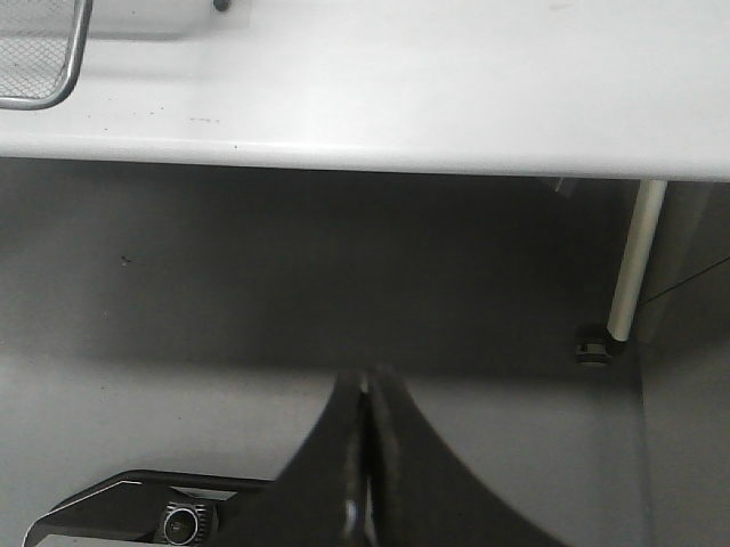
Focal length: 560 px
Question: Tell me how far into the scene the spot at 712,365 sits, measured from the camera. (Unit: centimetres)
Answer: Roughly 71.2 centimetres

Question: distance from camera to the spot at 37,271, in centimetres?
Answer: Roughly 113.9 centimetres

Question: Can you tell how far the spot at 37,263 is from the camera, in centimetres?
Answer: Roughly 114.4 centimetres

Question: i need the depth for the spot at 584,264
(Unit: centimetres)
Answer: Roughly 110.9 centimetres

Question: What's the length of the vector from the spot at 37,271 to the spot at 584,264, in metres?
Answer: Roughly 1.090 metres

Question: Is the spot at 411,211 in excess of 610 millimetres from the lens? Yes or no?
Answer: Yes

